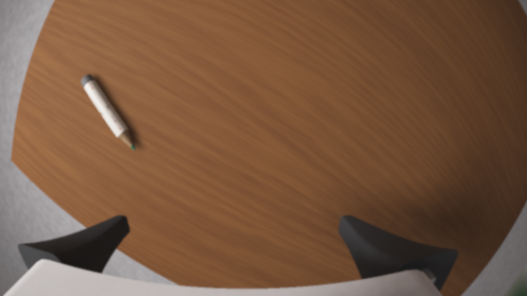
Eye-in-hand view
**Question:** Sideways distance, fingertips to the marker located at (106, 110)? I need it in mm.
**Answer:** Left: 150mm.

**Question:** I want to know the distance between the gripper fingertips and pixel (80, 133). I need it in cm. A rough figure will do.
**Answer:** 26cm.

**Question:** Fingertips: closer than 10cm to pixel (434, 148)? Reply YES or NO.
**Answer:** NO.

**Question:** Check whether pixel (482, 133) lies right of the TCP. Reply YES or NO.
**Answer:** YES.

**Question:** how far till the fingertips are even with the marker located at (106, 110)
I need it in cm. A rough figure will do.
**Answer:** 14cm.

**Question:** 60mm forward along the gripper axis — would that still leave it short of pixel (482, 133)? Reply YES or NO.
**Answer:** YES.

